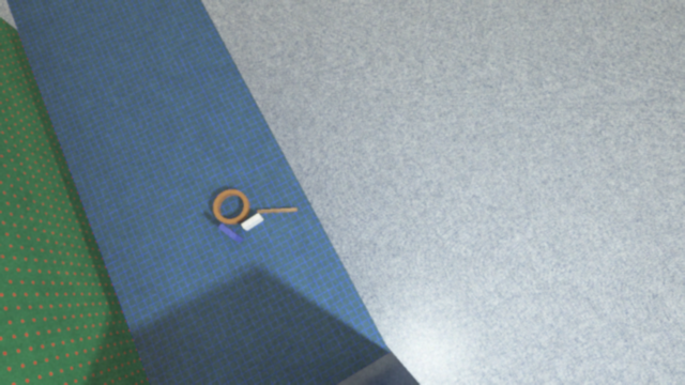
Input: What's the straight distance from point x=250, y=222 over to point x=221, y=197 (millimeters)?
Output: 126
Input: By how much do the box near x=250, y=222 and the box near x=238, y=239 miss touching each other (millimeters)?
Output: 24
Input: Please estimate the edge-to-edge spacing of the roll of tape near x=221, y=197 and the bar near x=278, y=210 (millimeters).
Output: 25
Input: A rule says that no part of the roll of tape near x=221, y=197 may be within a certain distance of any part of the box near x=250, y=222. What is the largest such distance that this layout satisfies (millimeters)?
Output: 18
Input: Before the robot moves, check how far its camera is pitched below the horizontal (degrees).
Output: 75
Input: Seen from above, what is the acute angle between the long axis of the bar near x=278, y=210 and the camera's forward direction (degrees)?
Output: 86
